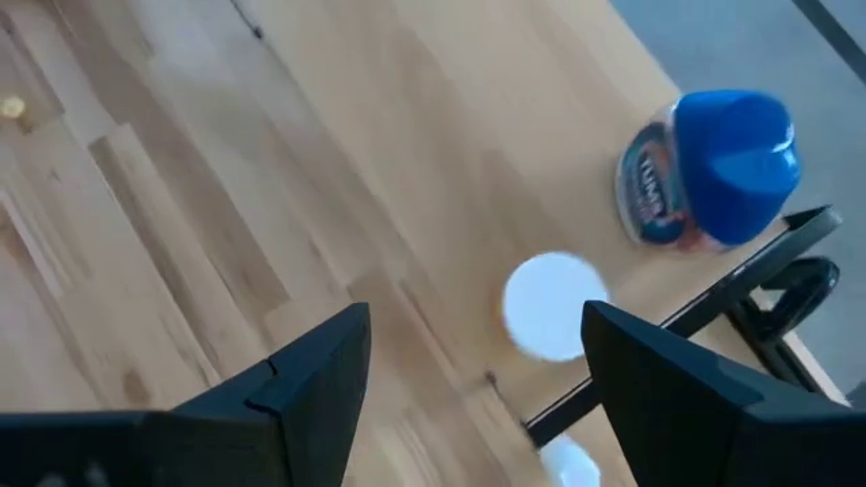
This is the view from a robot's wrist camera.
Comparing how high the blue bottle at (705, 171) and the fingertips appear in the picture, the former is higher.
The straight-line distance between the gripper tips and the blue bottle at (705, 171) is 5.1 in.
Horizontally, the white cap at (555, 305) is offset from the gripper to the right.
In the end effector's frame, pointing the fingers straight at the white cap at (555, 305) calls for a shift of 1.5 in to the right and 1.4 in down.
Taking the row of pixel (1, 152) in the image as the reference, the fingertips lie below it.
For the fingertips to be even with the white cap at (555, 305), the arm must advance 2.8 in.
